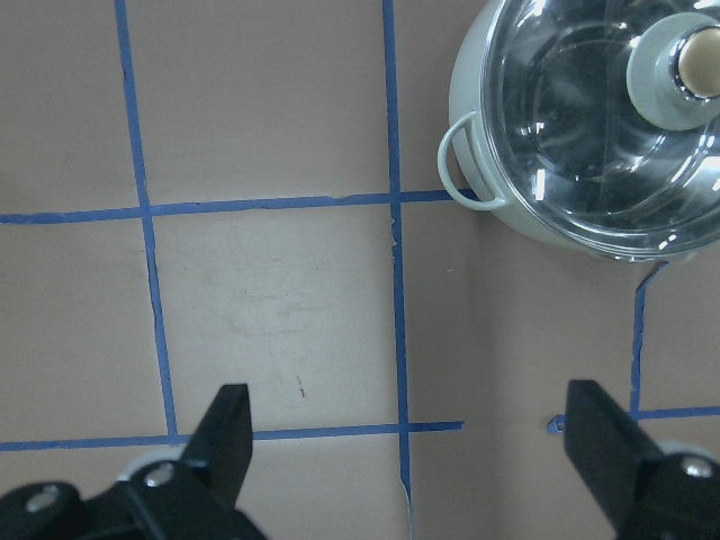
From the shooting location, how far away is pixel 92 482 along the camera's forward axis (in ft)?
1.822

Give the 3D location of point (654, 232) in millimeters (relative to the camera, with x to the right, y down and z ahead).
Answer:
(206, -26, 380)

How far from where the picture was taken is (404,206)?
19.87 inches

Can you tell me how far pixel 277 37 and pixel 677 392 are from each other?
1.739 feet

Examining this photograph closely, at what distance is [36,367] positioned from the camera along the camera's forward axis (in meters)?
0.530

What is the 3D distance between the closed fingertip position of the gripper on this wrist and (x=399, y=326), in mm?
370

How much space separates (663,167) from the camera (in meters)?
0.424

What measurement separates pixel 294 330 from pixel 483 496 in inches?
10.71

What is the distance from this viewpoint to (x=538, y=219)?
14.72 inches

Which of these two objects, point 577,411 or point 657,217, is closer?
point 577,411

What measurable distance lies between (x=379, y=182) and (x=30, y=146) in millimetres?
327

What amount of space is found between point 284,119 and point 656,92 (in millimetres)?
307

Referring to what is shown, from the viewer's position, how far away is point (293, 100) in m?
0.485

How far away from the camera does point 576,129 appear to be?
45.0 cm

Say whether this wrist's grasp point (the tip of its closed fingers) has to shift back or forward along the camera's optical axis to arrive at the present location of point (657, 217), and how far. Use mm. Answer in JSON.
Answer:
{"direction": "forward", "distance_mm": 249}

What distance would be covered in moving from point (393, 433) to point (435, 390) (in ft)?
0.211

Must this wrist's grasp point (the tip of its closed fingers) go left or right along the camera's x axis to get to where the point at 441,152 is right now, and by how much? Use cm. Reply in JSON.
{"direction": "right", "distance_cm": 4.1}

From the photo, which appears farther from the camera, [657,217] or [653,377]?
[653,377]

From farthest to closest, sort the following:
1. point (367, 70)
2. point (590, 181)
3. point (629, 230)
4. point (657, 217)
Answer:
point (367, 70) > point (590, 181) > point (657, 217) > point (629, 230)

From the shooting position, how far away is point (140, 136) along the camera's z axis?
48.9 centimetres

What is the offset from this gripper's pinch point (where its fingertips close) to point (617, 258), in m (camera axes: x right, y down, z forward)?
(0.167, -0.046, 0.219)

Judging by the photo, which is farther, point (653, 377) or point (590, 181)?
point (653, 377)

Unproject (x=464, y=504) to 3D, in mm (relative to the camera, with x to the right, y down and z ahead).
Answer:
(102, 255, 566)

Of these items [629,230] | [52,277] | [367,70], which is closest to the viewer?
[629,230]

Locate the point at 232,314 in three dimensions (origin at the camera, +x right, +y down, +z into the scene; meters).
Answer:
(-0.136, 0.046, 0.523)

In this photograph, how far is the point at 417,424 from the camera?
547 mm

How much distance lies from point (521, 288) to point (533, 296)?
0.050 feet
